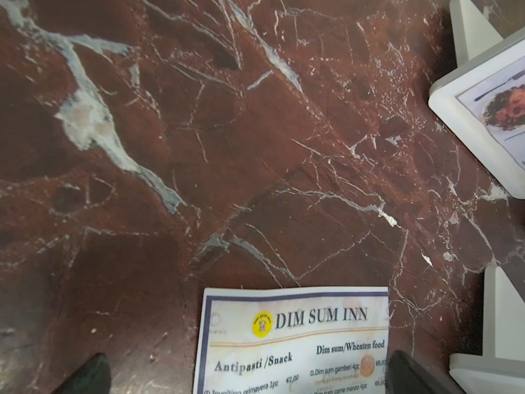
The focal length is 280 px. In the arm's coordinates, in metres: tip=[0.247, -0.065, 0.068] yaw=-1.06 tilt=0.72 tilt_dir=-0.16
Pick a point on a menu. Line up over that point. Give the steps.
Menu: at (292, 347)
Spot straight below the gripper: (195, 316)
Error right in the picture ≈ 0.057 m
Error up in the picture ≈ -0.024 m
Picture right, in the arm's axes = (cos(yaw), sin(yaw)) = (cos(-1.06), sin(-1.06)) = (0.489, -0.872)
Picture up, in the arm's axes = (-sin(yaw), cos(yaw)) = (0.872, 0.489)
Move = error right * picture right + error up * picture up = 0.057 * (0.489, -0.872) + (-0.024) * (0.872, 0.489) = (0.007, -0.061) m
Target = tip + move = (0.247, -0.065) + (0.007, -0.061) = (0.254, -0.126) m
Length of the move = sqrt(0.007^2 + (-0.061)^2) = 0.061 m
Lined up before moving (within 0.02 m)? 0.061 >= 0.02, so no
